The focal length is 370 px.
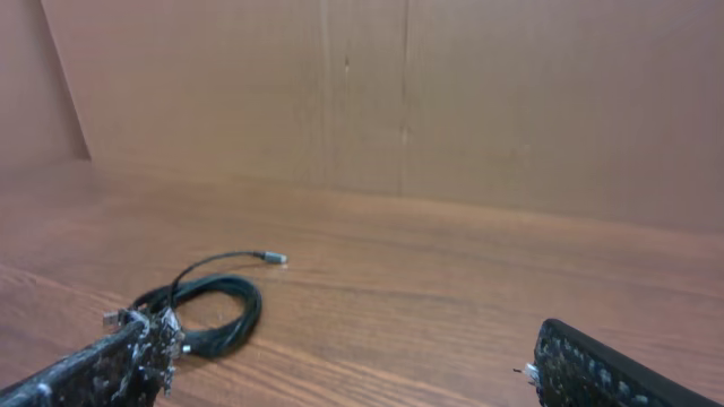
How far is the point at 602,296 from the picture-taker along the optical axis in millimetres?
393

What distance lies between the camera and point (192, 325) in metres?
0.37

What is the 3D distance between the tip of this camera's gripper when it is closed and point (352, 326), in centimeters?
28.7

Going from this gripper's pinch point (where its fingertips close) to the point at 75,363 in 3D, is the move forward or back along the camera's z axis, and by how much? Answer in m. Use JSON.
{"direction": "back", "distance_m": 0.029}

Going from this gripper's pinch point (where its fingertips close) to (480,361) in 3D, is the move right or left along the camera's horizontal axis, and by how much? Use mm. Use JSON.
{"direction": "right", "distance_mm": 107}

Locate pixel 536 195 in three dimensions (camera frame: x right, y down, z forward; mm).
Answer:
(282, -11, 581)

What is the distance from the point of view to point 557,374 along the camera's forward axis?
0.09 m

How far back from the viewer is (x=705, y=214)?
1.674ft

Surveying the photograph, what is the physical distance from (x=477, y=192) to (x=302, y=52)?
0.38 m

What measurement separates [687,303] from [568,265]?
4.46 inches

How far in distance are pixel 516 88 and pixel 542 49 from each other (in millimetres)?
60

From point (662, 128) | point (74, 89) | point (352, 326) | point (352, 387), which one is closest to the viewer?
point (352, 387)

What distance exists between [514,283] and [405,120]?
315 millimetres

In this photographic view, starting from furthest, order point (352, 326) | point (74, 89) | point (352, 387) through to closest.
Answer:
point (74, 89) → point (352, 326) → point (352, 387)

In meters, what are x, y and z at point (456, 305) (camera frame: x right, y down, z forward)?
(0.104, 0.110, 0.389)

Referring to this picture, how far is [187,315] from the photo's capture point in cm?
38.7

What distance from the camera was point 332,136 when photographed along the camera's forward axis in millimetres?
670

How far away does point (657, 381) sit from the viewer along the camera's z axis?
0.06 metres

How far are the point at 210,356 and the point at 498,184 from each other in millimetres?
478

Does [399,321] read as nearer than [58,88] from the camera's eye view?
Yes

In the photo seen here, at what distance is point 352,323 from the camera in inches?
14.53

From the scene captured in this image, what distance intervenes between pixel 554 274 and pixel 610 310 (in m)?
0.07

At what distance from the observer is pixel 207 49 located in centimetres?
69.2

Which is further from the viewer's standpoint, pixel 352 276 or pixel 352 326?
pixel 352 276

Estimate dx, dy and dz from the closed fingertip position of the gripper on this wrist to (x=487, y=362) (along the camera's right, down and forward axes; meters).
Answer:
(0.113, 0.106, 0.226)

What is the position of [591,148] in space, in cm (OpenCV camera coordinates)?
(33.7, -7.7, 52.9)
